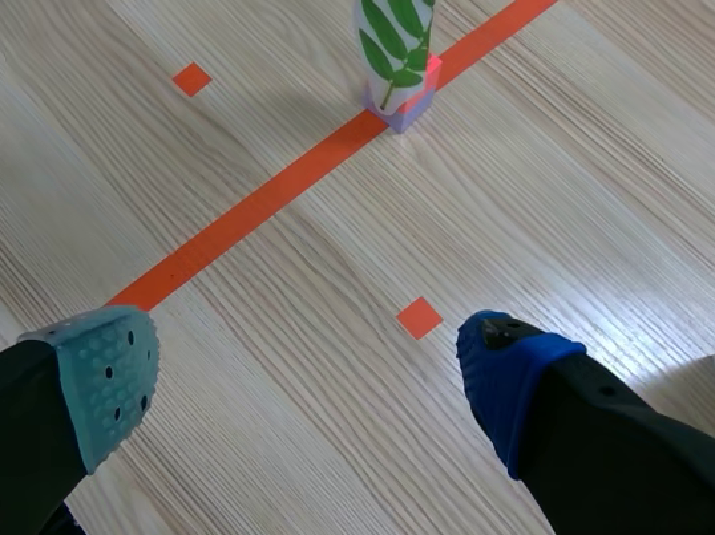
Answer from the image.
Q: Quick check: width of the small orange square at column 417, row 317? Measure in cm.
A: It measures about 1.9 cm.
